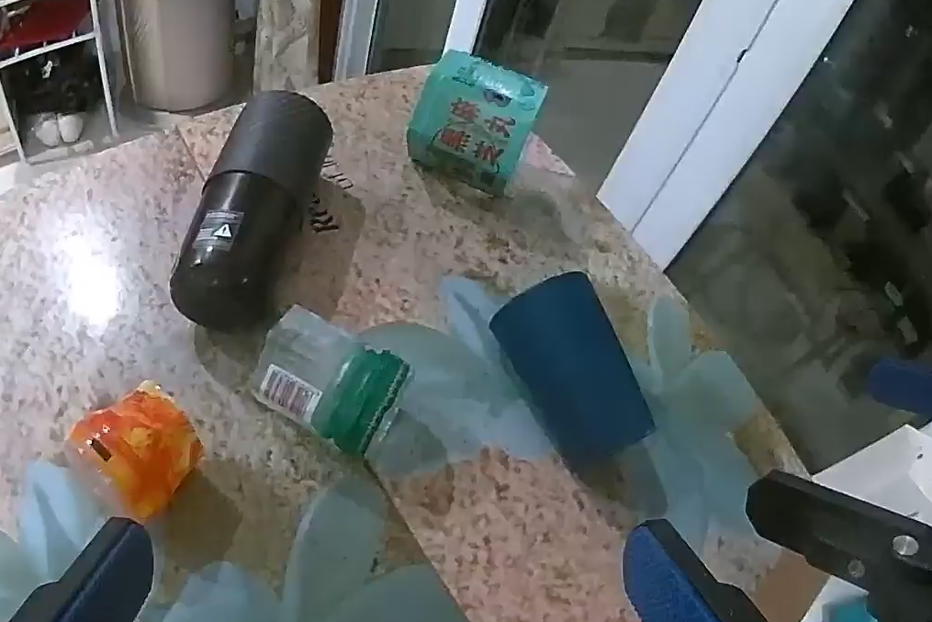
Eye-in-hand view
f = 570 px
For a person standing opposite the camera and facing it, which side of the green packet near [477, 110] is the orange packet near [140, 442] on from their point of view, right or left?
Right.
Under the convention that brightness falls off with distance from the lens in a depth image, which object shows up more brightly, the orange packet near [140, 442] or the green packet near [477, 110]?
The orange packet.
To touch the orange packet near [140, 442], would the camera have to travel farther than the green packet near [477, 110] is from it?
No.
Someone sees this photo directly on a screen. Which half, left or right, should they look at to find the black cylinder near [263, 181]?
Left.
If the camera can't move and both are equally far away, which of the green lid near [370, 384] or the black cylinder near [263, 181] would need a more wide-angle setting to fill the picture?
The black cylinder.
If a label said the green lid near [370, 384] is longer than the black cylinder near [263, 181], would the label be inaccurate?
Yes.
